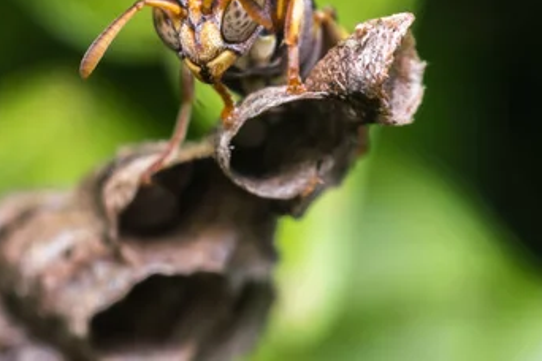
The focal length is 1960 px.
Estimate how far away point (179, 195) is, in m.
0.111
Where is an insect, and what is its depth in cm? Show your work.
Position in the image: (232, 29)
Opposite edges: (80, 70), (330, 10)
Size in pixels = sqrt((330 - 80)**2 + (70 - 10)**2) = 257 px
Actual size ~ 1.4 cm
Distance from the camera = focal length * actual size / size in pixels = 1960 * 1.4 / 257 = 10.7 cm
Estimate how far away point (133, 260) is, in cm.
11.1
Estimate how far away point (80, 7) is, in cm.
15.8
